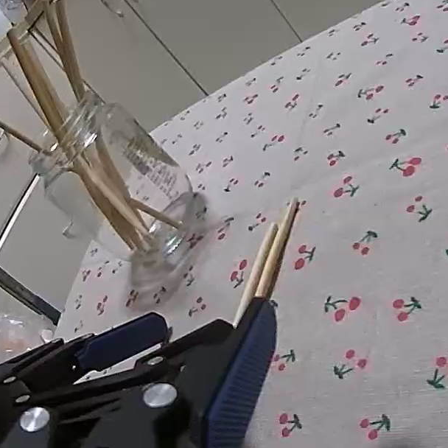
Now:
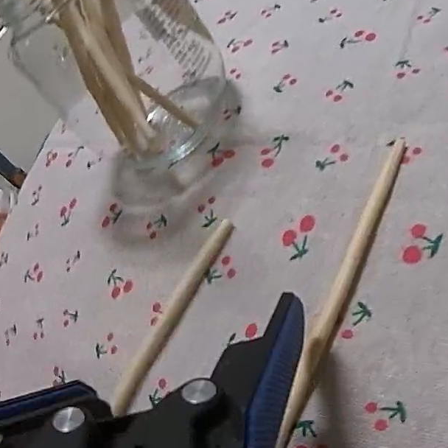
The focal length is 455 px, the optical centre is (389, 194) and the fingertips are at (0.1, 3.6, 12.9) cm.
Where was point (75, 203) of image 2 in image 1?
[106, 298]
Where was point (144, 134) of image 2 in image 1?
[147, 240]
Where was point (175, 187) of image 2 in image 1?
[169, 268]
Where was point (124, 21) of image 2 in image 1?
[117, 163]
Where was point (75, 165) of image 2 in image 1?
[104, 274]
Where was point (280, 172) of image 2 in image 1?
[228, 239]
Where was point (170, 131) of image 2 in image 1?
[163, 234]
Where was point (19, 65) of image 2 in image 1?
[54, 202]
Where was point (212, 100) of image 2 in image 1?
[186, 207]
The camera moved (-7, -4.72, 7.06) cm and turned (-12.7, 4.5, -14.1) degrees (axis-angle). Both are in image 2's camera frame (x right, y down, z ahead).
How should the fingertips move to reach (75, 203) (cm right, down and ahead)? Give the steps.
In image 1: (106, 298)
Lens distortion: too large to triangulate
Depth by eye ≈ 21.3 cm
Right of the camera ≈ -17.8 cm
Down from the camera ≈ 0.5 cm
From the fingertips = (right, down, depth) − fingertips = (-17.8, 0.5, 21.3) − (0.1, 3.6, 12.9) = (-17.9, -3.1, 8.4) cm
Would closing now pinch that exact spot? no
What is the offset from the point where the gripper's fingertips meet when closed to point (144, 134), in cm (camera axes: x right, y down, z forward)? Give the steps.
In image 1: (147, 240)
Lens distortion: large, but it has little effect on this depth
Without the rotation = (147, 240) rotated by (12.7, -4.5, 14.1) degrees = (103, 70)
Disparity in y = 70 − 134 = -64 px
Pixels from centre = 70 − 194 = -124 px
Depth = (focal length × move down − pixels from centre × move ahead) ÷ disparity = (455 × (-4.72) − (-124) × 7.06) ÷ (-64) = (-2147.6 − (-875.44)) ÷ (-64) = -1272.16 ÷ (-64) = 19.9 cm
Right of the camera ≈ -12.0 cm
Down from the camera ≈ -3.0 cm
From the fingertips = (right, down, depth) − fingertips = (-12.0, -3.0, 19.9) − (0.1, 3.6, 12.9) = (-12.1, -6.6, 7.0) cm
Would closing now pinch that exact spot? no
